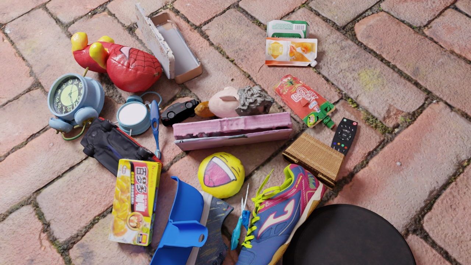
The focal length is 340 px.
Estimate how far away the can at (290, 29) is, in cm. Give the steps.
Opposite edges: (266, 28), (309, 29)
Actual span across the line of sight ≈ 10.4 cm
Span in the image = sqrt((309 - 266)^2 + (29 - 28)^2) = 43 px
Distance = focal length * actual span / span in the image = 340 * 10.4 / 43 = 82.2 cm
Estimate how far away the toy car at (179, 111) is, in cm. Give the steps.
Opposite edges: (160, 118), (199, 103)
Actual span across the line of sight ≈ 9.1 cm
Span in the image = sqrt((199 - 160)^2 + (118 - 103)^2) = 42 px
Distance = focal length * actual span / span in the image = 340 * 9.1 / 42 = 73.7 cm
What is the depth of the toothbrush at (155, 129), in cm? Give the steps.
Opposite edges: (153, 99), (157, 157)
Actual span across the line of sight ≈ 12.4 cm
Span in the image = sqrt((157 - 153)^2 + (157 - 99)^2) = 58 px
Distance = focal length * actual span / span in the image = 340 * 12.4 / 58 = 72.7 cm
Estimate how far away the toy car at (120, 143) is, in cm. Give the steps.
Opposite edges: (100, 117), (160, 162)
Actual span across the line of sight ≈ 15.5 cm
Span in the image = sqrt((160 - 100)^2 + (162 - 117)^2) = 75 px
Distance = focal length * actual span / span in the image = 340 * 15.5 / 75 = 70.3 cm
